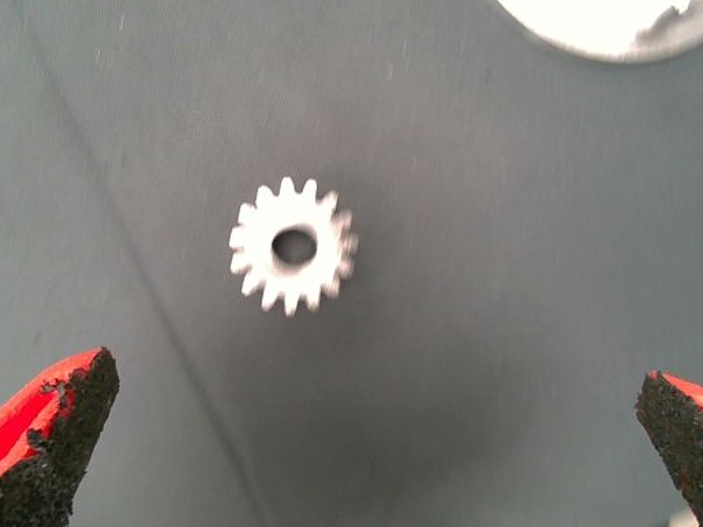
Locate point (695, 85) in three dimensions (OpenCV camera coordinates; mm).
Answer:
(135, -70, 210)

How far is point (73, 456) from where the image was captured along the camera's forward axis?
7.9 centimetres

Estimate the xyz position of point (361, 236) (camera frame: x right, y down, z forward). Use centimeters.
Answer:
(0.3, -1.0, 19.6)

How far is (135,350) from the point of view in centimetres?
18.7

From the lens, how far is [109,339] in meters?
0.185

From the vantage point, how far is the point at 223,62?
0.181 metres

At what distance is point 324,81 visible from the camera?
18.7cm

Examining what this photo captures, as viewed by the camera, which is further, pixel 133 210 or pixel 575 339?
pixel 575 339

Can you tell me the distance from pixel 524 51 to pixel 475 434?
147 millimetres

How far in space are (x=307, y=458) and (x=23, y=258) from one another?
0.124 m

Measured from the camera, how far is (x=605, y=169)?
20.8 centimetres

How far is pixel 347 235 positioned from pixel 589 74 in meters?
0.111

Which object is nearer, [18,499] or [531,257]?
[18,499]

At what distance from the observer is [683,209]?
0.214m

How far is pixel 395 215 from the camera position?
197mm

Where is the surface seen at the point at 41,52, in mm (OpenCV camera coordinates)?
(-104, -71, 172)

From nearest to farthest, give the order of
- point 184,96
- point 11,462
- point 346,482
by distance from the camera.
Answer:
point 11,462, point 184,96, point 346,482

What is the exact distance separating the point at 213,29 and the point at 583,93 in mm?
139

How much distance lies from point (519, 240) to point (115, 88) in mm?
156

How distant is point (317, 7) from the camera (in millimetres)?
184

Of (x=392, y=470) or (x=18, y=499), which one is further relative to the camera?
(x=392, y=470)

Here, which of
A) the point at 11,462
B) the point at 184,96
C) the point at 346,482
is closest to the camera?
the point at 11,462

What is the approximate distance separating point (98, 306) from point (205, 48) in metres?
0.098
